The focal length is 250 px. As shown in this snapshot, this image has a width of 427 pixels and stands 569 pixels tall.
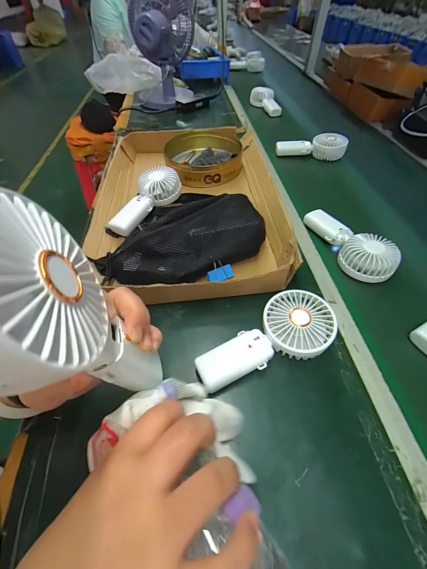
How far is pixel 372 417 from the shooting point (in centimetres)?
27.8

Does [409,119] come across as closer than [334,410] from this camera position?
No

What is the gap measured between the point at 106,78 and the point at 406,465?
129.3cm

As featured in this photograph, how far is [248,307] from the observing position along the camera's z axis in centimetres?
37.2

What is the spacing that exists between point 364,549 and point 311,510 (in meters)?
0.05

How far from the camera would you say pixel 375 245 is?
1.332 ft

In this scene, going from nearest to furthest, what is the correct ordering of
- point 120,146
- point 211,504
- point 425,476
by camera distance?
point 211,504
point 425,476
point 120,146

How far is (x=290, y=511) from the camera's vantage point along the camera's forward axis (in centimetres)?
23.0

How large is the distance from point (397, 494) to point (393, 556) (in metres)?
0.05

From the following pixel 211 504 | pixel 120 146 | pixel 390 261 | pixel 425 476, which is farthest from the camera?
pixel 120 146

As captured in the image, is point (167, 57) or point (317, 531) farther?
point (167, 57)

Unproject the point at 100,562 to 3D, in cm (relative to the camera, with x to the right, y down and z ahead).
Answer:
(-5.1, 12.5, 11.1)

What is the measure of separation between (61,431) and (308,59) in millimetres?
1730

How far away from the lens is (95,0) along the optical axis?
1086 mm

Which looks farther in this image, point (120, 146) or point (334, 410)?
point (120, 146)

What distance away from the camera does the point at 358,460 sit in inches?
10.02

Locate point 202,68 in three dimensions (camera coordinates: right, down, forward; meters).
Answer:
(-0.044, -0.871, 0.987)

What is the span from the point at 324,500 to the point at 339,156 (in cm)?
72.8

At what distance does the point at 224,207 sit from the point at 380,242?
265 millimetres

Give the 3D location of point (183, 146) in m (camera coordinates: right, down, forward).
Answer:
(-0.082, -0.373, 0.661)

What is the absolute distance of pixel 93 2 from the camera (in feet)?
3.63

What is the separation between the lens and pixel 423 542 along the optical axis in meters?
0.22

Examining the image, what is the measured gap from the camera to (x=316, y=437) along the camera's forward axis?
271 mm
